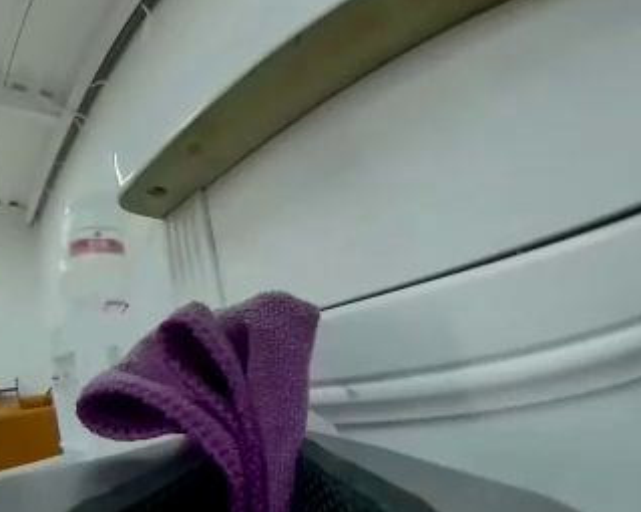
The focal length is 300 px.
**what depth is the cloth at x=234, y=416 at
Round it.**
around 7 cm

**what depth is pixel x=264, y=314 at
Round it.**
around 8 cm

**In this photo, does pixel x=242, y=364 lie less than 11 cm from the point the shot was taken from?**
yes

